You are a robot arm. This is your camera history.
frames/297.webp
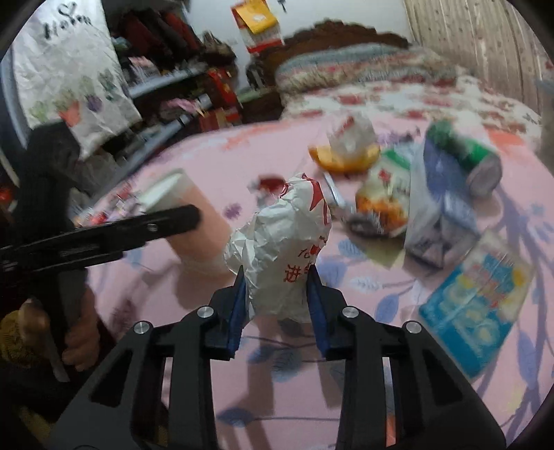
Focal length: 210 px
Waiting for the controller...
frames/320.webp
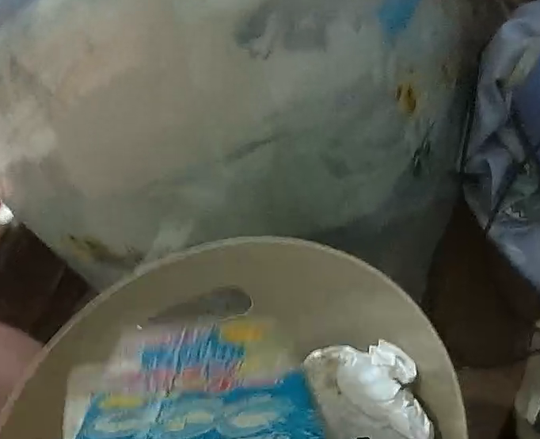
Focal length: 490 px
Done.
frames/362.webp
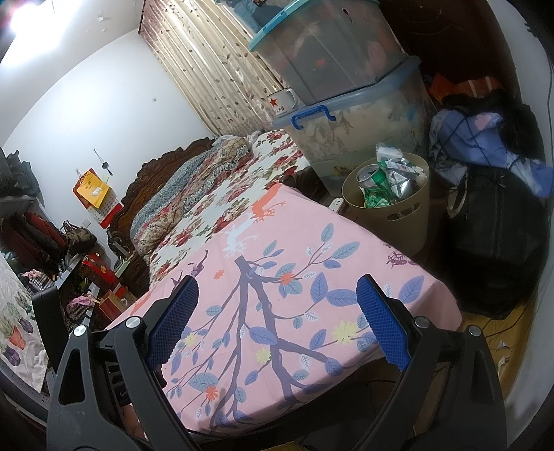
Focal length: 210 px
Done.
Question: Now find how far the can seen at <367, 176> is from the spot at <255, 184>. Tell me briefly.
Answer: roughly 80.8 cm

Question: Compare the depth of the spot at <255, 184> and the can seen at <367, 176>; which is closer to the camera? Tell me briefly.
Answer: Closer: the can seen at <367, 176>

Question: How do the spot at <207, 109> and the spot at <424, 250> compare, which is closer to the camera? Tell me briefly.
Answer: It looks like the spot at <424, 250> is nearer.

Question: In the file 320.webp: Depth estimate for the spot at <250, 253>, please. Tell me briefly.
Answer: I'd estimate 23.5 cm.

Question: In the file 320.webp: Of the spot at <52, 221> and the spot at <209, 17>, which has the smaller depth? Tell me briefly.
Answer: The nearer one is the spot at <209, 17>.

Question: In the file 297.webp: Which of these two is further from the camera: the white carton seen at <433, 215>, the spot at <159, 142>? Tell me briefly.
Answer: The spot at <159, 142> sits farther back.

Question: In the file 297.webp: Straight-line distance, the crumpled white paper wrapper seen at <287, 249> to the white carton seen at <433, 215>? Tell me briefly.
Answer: Close to 9.2 cm.

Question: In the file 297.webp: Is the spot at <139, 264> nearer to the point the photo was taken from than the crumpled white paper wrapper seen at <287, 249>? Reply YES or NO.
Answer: NO.

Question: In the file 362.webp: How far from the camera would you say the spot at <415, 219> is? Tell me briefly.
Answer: About 37.9 cm from the camera.

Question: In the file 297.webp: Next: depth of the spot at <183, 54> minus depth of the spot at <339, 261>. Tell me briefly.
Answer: Depth difference is 109.7 cm.

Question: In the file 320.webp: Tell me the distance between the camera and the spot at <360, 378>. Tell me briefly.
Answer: The depth is 16.0 cm.

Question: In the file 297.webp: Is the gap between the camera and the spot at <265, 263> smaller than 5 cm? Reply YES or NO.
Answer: NO.

